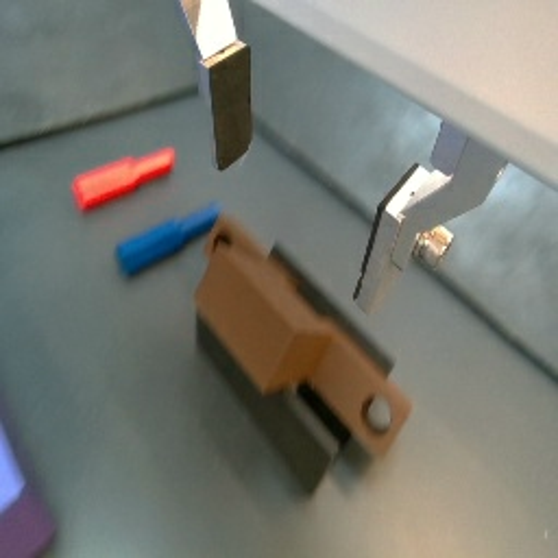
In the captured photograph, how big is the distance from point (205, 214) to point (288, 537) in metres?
0.218

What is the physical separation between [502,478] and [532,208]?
202 millimetres

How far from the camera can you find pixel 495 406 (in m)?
0.285

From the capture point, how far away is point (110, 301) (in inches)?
10.85

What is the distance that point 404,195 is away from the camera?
0.349 ft

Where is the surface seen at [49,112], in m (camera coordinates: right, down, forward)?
(-0.248, -0.141, 0.375)

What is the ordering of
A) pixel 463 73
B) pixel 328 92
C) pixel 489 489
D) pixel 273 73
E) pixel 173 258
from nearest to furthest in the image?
pixel 463 73, pixel 489 489, pixel 173 258, pixel 328 92, pixel 273 73

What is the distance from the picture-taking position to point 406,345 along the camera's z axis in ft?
1.003

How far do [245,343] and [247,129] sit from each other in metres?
0.081

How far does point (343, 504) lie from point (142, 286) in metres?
0.201

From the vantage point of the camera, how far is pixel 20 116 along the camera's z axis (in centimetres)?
35.9

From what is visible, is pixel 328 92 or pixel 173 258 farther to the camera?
pixel 328 92

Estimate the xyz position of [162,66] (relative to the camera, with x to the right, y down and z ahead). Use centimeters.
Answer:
(-14.9, -21.9, 46.0)

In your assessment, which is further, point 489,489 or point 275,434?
point 489,489

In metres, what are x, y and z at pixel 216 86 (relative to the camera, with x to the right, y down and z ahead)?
(-0.023, -0.060, 0.139)

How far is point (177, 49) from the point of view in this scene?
47.5cm

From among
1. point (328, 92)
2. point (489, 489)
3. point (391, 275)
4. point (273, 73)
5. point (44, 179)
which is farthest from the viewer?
point (273, 73)

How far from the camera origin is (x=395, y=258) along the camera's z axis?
0.112 meters

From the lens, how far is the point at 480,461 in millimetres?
255

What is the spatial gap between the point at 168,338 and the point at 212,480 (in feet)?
0.296

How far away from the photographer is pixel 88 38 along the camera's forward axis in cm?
40.0

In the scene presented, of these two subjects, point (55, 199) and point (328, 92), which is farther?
point (328, 92)

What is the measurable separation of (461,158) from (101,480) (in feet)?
0.730
